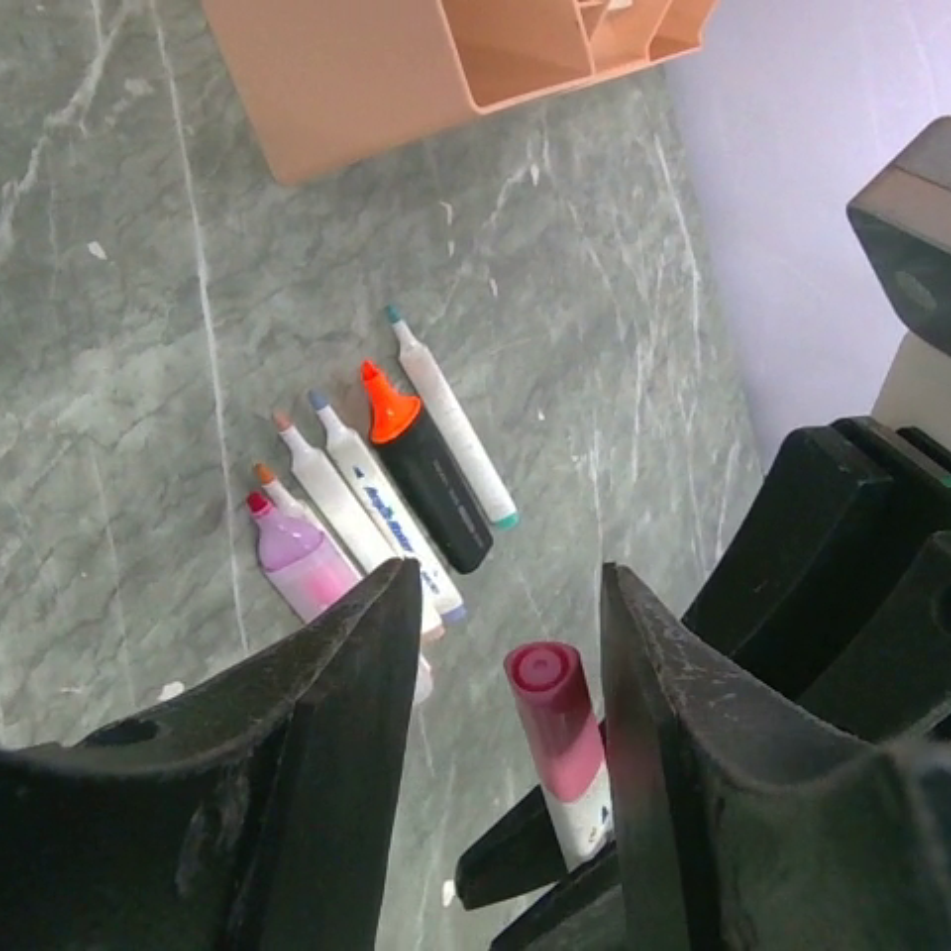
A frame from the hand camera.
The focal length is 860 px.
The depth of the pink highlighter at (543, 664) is 14 centimetres.
